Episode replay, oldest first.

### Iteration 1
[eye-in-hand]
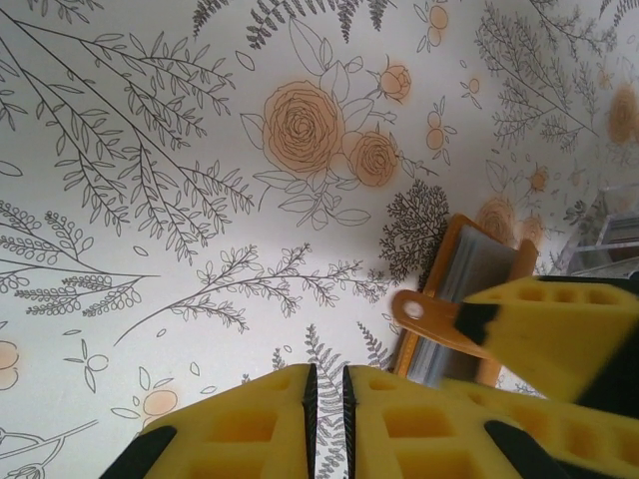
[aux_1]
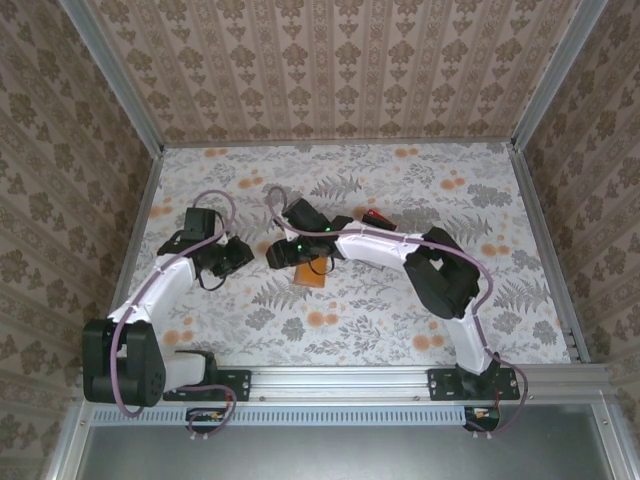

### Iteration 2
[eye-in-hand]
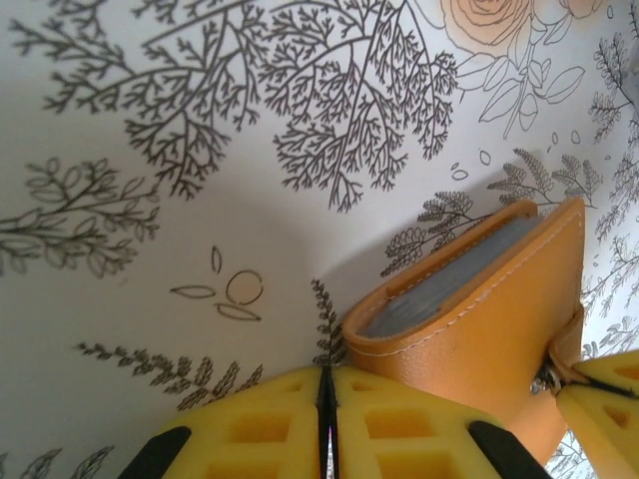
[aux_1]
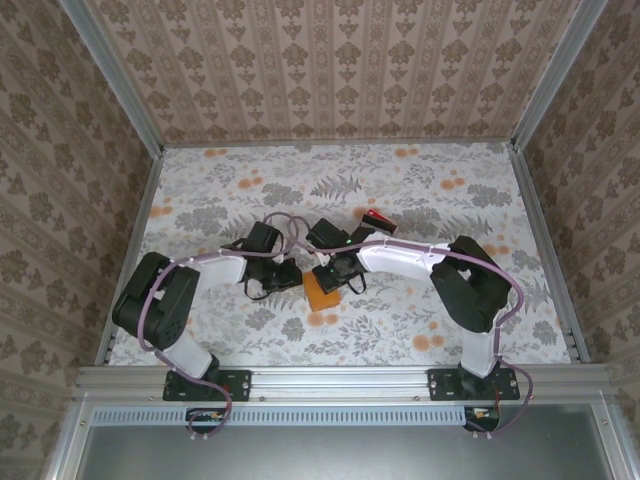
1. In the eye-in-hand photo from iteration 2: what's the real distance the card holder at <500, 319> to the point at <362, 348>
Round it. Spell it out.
Four centimetres.
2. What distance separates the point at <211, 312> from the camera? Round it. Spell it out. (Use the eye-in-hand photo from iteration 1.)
Sixteen centimetres.
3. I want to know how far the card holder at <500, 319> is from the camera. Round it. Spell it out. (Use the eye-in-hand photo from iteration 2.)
Nine centimetres.
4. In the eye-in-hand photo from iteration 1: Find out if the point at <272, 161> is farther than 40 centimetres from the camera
No.
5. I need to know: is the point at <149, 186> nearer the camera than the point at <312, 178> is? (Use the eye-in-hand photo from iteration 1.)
Yes.
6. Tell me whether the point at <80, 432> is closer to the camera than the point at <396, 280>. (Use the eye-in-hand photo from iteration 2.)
Yes.
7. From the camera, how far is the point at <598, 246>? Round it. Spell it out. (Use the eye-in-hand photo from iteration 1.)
Twenty-eight centimetres.
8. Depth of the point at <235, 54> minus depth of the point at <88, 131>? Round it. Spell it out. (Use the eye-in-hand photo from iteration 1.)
Two centimetres.
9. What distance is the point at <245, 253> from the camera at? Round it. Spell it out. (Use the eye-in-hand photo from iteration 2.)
Seven centimetres.
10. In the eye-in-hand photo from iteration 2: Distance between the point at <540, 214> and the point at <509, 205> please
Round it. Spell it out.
Two centimetres.
